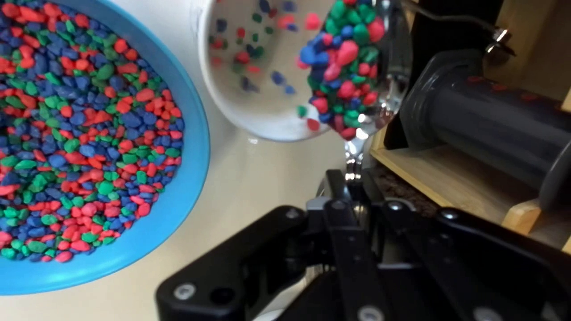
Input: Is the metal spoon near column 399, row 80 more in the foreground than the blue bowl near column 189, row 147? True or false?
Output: True
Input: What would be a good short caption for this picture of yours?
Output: Robot scooping colorful pebbles
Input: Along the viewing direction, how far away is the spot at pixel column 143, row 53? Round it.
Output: 18 centimetres
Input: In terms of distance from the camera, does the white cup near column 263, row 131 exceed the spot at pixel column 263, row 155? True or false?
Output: False
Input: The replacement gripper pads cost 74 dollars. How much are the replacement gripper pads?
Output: 74 dollars
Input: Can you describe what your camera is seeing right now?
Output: My black gripper is holding a metal scoop or spoon full of red, green and blue pebbles over a white container, next to a blue bowl filled with more of the same pebbles.
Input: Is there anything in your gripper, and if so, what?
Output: Yes, I'm holding a shiny metal spoon or scoop.
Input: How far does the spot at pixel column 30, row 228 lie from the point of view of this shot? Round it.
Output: 20 centimetres
